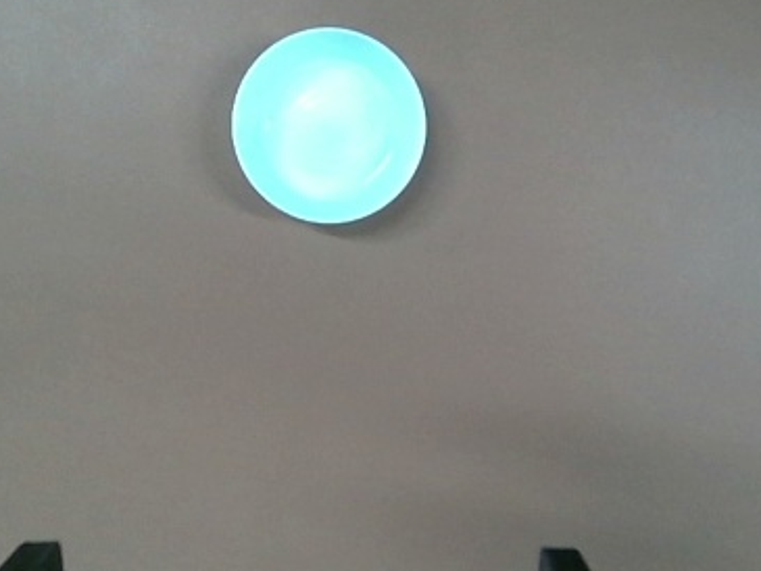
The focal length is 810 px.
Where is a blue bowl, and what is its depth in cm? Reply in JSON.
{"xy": [330, 121], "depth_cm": 53.1}
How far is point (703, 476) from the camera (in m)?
0.568
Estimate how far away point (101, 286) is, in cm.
54.8
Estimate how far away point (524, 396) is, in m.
0.560
